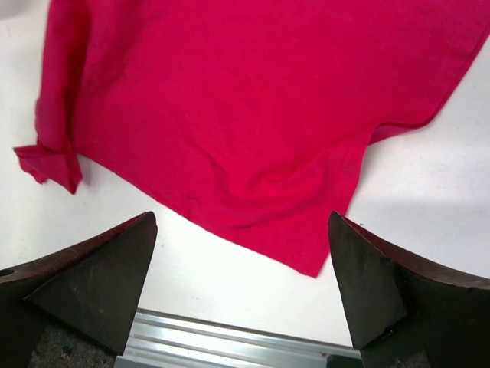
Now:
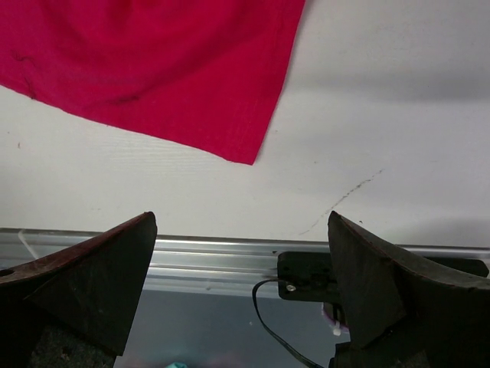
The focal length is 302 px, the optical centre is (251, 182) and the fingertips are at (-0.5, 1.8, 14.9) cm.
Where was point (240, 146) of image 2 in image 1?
[309, 264]
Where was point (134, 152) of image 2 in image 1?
[239, 261]
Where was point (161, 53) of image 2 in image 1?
[273, 204]
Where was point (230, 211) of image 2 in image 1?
[294, 312]
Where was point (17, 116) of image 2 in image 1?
[173, 229]
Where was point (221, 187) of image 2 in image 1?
[291, 292]
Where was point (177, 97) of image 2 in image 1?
[275, 229]
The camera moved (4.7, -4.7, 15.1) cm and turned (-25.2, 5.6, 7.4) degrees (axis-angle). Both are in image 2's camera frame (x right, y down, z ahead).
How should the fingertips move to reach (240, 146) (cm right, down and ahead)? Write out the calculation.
Match in image 1: (309, 264)
Lens distortion: small
Without the rotation = (309, 264) rotated by (25.2, -5.6, -7.4) degrees = (279, 123)
Shift in x = 279 - 240 = 39 px
Pixels from centre = 279 - 251 = 28 px
Depth = (focal length * move right - pixels from centre * move ahead) / shift = (302 * 4.7 - 28 * 15.1) / 39 = (1419.4 - 422.8) / 39 = 996.6 / 39 = 25.6 cm
Right of the camera = (x - centre x) * depth / focal length = (240 - 251) * 25.6 / 302 = -0.9 cm
Down from the camera = (y - centre y) * depth / focal length = (146 - 182) * 25.6 / 302 = -3.1 cm
Offset = (right, down, depth) - fingertips = (-0.9, -3.1, 25.6) - (-0.5, 1.8, 14.9) = (-0.4, -4.9, 10.7) cm
Is that point where the fingertips would close? no
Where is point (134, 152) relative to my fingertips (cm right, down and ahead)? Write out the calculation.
Match in image 1: (239, 261)
Lens distortion: small
Without the rotation = (239, 261) rotated by (25.2, -5.6, -7.4) degrees = (211, 129)
Shift in x = 211 - 134 = 77 px
Pixels from centre = 211 - 251 = -40 px
Depth = (focal length * move right - pixels from centre * move ahead) / shift = (302 * 4.7 - (-40) * 15.1) / 77 = (1419.4 - (-604)) / 77 = 2023.4 / 77 = 26.3 cm
Right of the camera = (x - centre x) * depth / focal length = (134 - 251) * 26.3 / 302 = -10.2 cm
Down from the camera = (y - centre y) * depth / focal length = (152 - 182) * 26.3 / 302 = -2.6 cm
Offset = (right, down, depth) - fingertips = (-10.2, -2.6, 26.3) - (-0.5, 1.8, 14.9) = (-9.7, -4.4, 11.4) cm
Is that point where the fingertips would close? no
